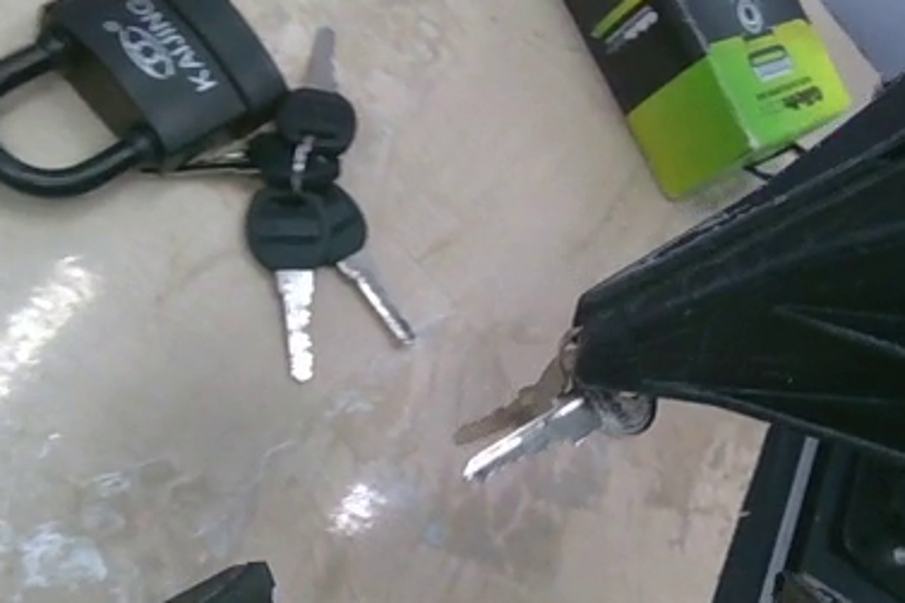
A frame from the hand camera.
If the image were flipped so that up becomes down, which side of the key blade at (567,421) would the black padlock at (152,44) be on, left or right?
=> Left.
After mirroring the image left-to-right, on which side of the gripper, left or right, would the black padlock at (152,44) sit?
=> Right.
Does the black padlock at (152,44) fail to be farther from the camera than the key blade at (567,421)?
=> No.
